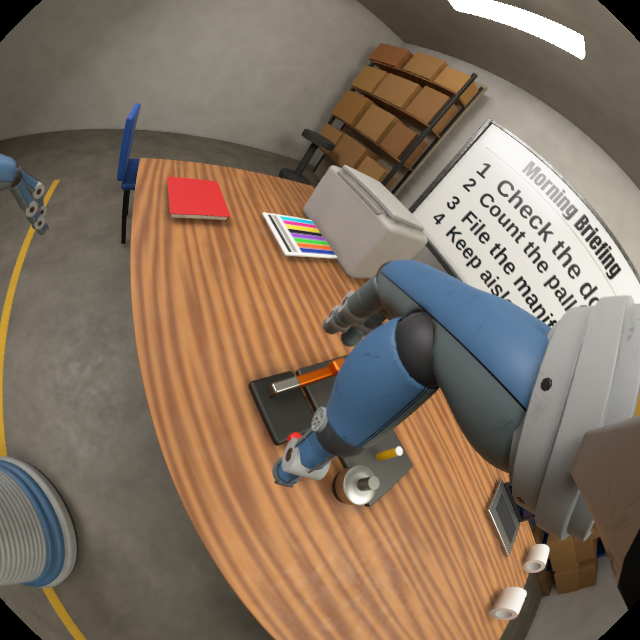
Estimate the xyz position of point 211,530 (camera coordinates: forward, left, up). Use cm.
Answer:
(37.4, 22.8, -44.3)

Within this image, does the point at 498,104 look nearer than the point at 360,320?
No

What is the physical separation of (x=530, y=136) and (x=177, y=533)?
4.828m

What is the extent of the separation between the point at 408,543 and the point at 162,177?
5.831 ft

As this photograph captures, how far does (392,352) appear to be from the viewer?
0.369ft

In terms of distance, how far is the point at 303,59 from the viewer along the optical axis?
8.555ft

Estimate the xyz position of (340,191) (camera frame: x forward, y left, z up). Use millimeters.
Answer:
(1138, -100, 628)

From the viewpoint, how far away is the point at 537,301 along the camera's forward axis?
153.4 cm

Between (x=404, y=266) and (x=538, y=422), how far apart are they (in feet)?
0.419

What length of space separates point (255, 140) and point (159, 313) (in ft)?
14.993

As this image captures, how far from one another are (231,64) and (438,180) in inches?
138.34

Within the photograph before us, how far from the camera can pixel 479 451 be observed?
76mm

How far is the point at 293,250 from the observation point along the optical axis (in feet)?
3.460

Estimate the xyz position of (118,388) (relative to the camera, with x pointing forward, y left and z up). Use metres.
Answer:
(0.979, 1.021, -0.347)

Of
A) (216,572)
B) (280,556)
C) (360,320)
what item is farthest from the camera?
(216,572)

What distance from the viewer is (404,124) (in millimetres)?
2788

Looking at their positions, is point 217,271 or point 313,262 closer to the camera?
point 217,271

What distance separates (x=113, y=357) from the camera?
3.420ft

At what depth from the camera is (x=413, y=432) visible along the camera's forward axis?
83.6 cm

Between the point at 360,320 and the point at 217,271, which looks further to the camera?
the point at 217,271

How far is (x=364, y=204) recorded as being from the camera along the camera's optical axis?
3.438ft

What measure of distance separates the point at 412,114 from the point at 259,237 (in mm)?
3125

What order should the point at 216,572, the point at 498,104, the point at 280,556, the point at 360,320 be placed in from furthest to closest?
1. the point at 498,104
2. the point at 216,572
3. the point at 280,556
4. the point at 360,320
